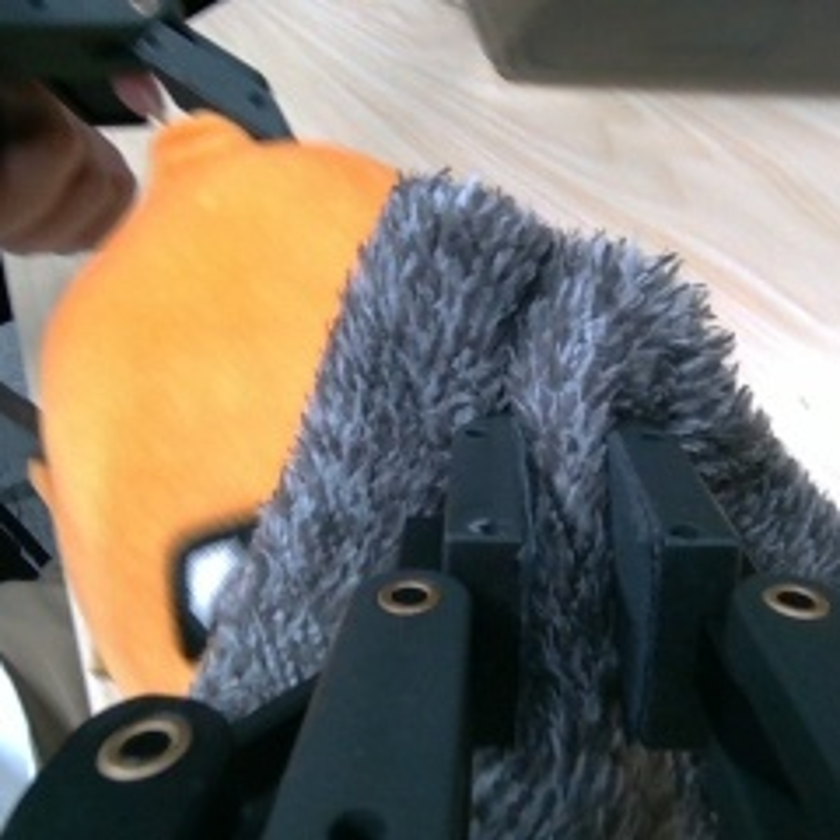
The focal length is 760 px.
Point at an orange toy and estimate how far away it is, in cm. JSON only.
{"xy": [169, 435], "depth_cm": 13.1}
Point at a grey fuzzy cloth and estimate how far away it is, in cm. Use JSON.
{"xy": [460, 348], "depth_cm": 9.2}
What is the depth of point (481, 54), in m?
0.36
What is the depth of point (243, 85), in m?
0.17
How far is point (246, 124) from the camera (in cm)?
16.4
